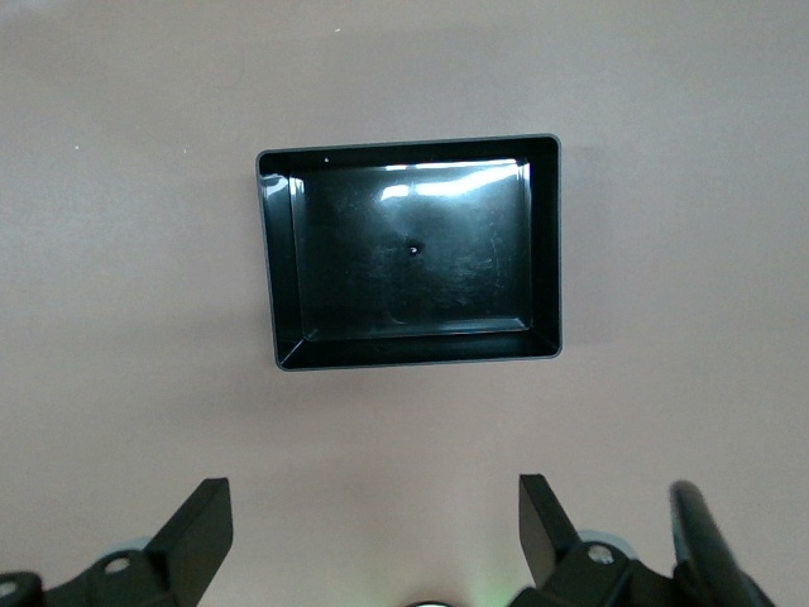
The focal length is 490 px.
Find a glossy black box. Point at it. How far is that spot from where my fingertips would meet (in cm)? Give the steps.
Where the fingertips would meet: at (375, 483), depth ≈ 16.4 cm
Glossy black box: at (413, 252), depth ≈ 62.8 cm
Forward = object depth - fingertip depth = 62.8 - 16.4 = 46.4 cm
Right of the fingertips ≈ 1.9 cm
Down from the fingertips ≈ -12.8 cm
Straight-line distance = √(forward² + right² + down²) = √(46.4² + 1.9² + (-12.8)²) = 48.2 cm
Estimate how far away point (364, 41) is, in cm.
58.7
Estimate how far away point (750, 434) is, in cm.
65.8
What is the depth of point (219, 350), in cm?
65.7
